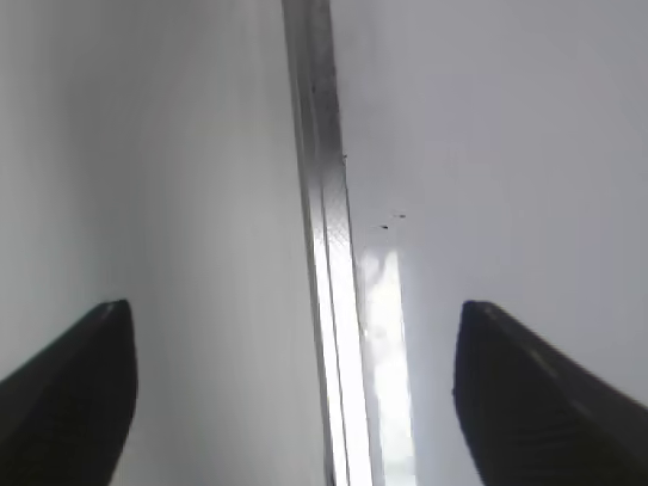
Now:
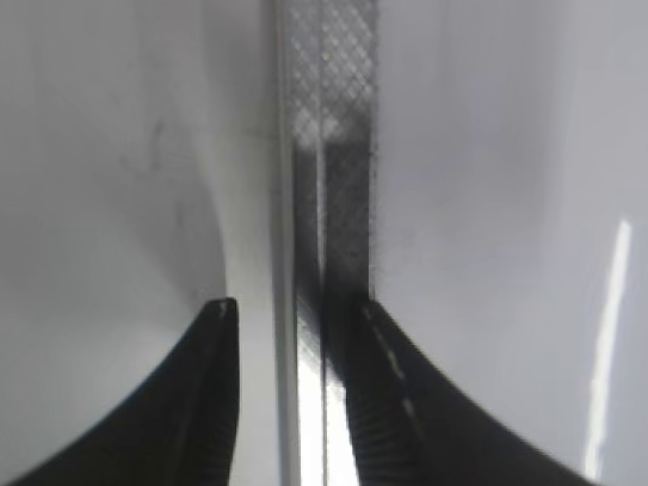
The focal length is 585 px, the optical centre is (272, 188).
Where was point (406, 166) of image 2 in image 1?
[347, 1]
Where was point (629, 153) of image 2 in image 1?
out of view
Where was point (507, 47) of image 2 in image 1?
out of view
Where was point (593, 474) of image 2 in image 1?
[474, 179]
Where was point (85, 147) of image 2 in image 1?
out of view
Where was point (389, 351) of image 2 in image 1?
on the gripper
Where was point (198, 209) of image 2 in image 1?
[254, 26]
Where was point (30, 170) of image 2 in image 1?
[183, 10]
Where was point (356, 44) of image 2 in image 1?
out of view
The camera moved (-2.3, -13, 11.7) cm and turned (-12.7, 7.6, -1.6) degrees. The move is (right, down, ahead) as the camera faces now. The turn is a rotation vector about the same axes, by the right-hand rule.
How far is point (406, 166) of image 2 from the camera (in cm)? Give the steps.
Same point in image 1: (347, 1)
Lens distortion: small
Corrected for the turn = (347, 1) rotated by (12.7, -7.6, 1.6) degrees = (280, -152)
Disparity in y = -152 - 166 = -318 px
Pixels from centre = -152 - 188 = -340 px
Depth = (focal length × move down - pixels from centre × move ahead) / disparity = (585 × (-13) - (-340) × 11.7) / (-318) = (-7605 - (-3978)) / (-318) = -3627 / (-318) = 11.4 cm
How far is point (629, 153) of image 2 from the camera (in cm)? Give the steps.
Same point in image 1: out of view, so can't triangulate
Depth by eye ≈ 11.8 cm
